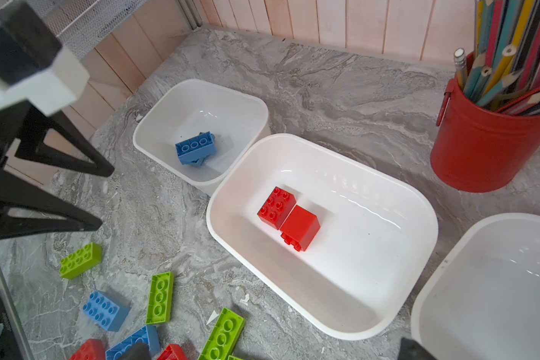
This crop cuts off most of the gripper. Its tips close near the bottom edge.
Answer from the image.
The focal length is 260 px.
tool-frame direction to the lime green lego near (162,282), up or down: Down
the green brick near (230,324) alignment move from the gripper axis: Left by 59 mm / down by 171 mm
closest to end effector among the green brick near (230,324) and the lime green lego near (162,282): The green brick
